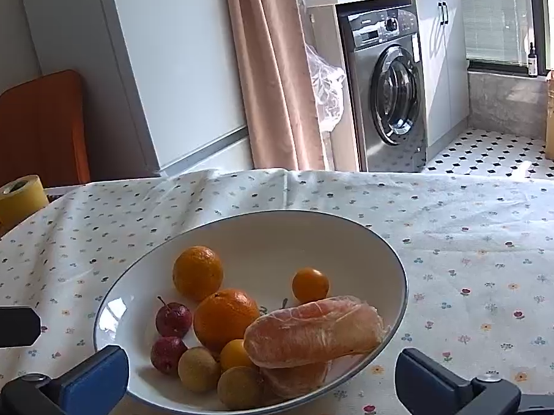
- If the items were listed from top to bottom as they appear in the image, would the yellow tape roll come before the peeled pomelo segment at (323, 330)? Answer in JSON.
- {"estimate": "yes"}
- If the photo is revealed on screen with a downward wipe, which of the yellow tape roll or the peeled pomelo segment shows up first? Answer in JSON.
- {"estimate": "the yellow tape roll"}
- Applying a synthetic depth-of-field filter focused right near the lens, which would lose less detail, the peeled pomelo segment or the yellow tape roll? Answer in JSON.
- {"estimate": "the peeled pomelo segment"}
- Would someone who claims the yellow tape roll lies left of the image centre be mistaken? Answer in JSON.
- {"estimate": "no"}
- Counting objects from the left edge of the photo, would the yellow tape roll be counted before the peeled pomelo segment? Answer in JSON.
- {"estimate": "yes"}
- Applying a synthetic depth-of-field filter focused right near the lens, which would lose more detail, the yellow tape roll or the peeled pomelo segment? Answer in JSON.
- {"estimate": "the yellow tape roll"}
